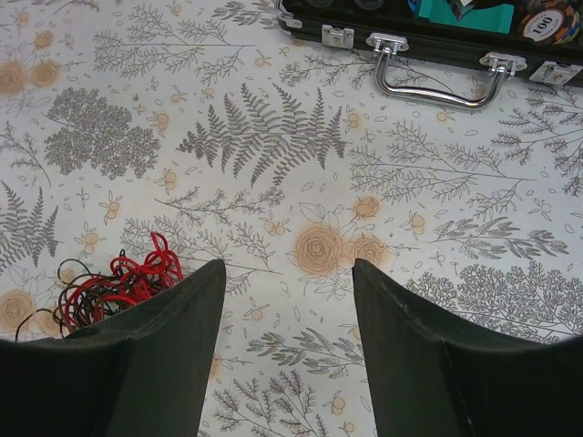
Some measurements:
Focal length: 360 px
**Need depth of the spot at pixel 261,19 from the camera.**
34.8 centimetres.

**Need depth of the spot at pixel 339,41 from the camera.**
30.8 centimetres.

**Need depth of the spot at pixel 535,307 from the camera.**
28.8 centimetres.

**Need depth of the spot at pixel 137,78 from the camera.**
35.3 centimetres.

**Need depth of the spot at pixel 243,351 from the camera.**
30.6 centimetres.

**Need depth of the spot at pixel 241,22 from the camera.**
35.0 centimetres.

